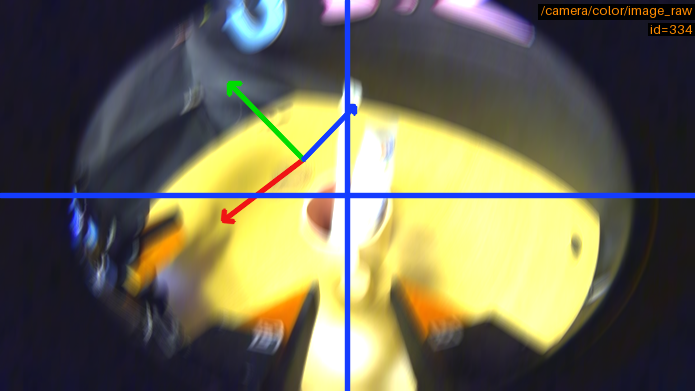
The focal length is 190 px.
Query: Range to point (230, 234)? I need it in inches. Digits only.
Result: 10.8
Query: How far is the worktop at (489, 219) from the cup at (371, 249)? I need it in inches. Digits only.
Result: 7.4
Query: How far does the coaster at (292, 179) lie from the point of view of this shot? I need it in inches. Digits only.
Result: 13.2
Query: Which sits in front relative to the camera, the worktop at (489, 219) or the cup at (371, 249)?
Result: cup
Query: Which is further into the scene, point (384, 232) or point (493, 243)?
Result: point (493, 243)
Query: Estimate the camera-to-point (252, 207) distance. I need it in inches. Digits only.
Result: 12.1
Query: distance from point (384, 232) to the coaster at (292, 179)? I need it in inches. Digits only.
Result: 9.5
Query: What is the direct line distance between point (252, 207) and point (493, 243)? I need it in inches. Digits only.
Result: 15.2
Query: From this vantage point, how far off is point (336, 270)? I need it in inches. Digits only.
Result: 8.1
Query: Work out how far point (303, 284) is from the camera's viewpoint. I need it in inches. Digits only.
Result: 7.9
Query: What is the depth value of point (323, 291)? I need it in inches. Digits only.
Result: 7.5
